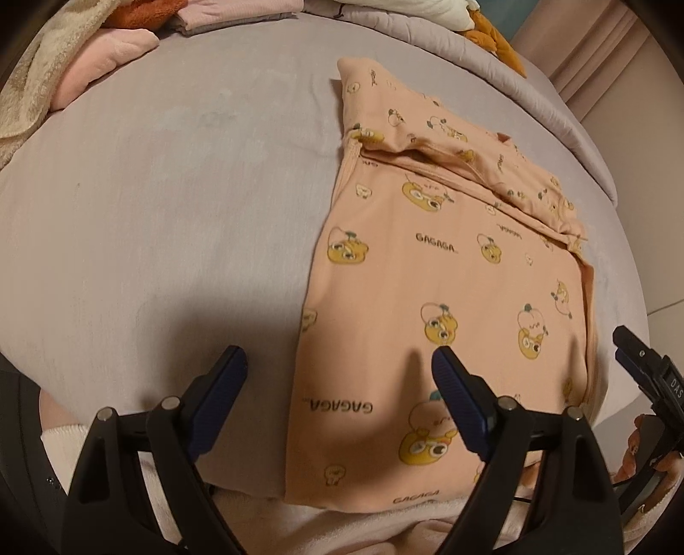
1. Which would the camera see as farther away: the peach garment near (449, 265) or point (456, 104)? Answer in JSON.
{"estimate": "point (456, 104)"}
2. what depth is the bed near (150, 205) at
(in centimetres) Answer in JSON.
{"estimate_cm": 12.4}
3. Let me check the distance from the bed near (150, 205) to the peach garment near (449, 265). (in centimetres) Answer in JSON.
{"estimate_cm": 19.4}
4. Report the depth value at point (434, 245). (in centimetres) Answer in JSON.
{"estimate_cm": 16.4}
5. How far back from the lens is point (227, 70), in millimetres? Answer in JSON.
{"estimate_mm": 200}
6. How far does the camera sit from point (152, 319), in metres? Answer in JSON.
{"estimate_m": 0.104}
